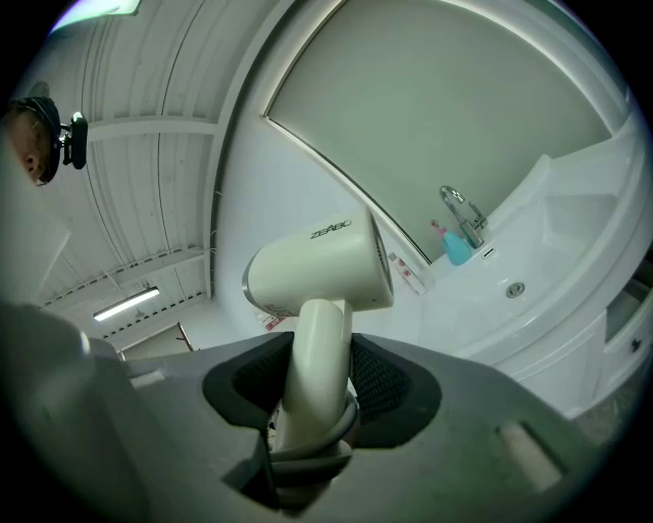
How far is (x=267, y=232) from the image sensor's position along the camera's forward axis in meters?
1.20

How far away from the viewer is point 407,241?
2.546 ft

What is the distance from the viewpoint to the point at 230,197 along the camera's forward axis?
1429 millimetres

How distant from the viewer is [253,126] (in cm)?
94.4

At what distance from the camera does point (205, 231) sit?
69.36 inches

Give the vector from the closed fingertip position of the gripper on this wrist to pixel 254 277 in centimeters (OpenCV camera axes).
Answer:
(-4.9, -3.9, 0.8)

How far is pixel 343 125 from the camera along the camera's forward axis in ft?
2.41

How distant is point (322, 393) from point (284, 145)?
3.813ft

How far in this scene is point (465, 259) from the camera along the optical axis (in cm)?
44.0

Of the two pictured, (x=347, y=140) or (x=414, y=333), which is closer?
(x=414, y=333)

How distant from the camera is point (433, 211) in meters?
0.65

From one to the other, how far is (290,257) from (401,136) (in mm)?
888

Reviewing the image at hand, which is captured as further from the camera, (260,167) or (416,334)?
(260,167)

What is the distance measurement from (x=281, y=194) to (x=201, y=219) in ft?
5.21

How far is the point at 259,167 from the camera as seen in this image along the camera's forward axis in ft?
3.40

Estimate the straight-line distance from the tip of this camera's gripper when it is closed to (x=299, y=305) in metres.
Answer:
0.02

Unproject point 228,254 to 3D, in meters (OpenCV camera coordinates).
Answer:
(-1.330, -0.070, 1.903)

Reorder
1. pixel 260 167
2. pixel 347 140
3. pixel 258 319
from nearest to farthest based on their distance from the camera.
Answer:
pixel 347 140 < pixel 260 167 < pixel 258 319

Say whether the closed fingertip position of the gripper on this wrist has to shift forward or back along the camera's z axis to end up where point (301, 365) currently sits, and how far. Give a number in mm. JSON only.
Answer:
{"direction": "back", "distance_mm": 20}

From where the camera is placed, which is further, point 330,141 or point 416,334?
point 330,141

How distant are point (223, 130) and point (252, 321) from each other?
2.42 meters

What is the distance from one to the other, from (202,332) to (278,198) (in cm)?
372.3

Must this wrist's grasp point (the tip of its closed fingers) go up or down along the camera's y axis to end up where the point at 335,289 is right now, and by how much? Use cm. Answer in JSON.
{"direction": "up", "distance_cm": 3.4}

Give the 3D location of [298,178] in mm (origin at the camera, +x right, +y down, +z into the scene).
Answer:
(-164, -499, 869)

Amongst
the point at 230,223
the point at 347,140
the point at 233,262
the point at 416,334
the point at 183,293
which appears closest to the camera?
the point at 416,334

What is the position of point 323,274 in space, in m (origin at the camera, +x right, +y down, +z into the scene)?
(-0.001, 0.009, 0.095)

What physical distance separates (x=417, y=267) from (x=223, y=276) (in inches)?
107.00
